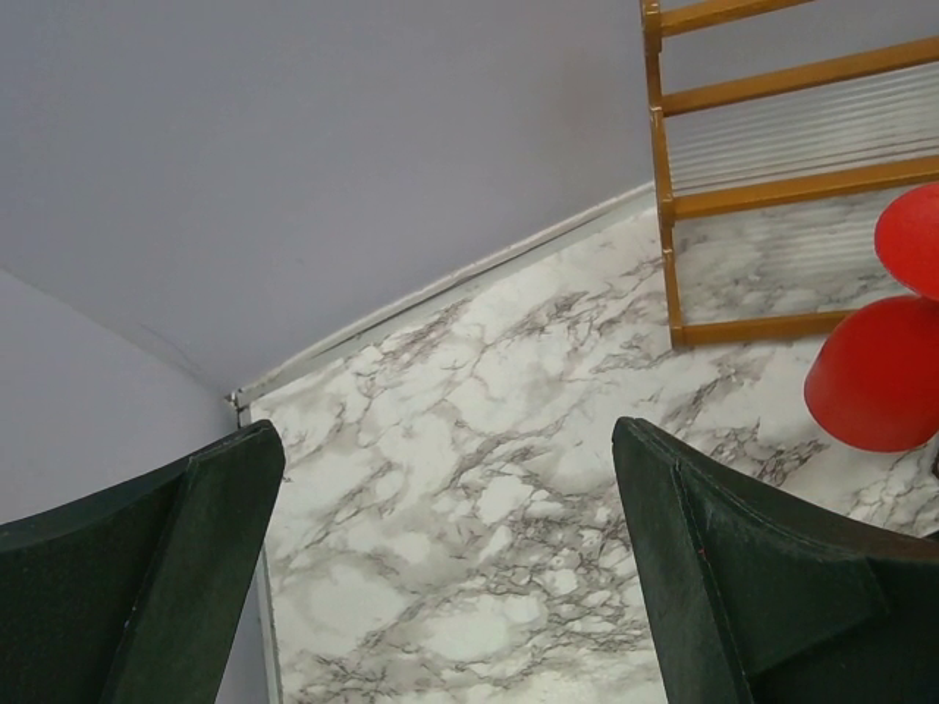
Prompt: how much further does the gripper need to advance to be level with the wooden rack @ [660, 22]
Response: 321mm.

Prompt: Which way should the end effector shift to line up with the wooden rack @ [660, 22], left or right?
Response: Right.

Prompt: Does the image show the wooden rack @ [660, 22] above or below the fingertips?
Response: Above.

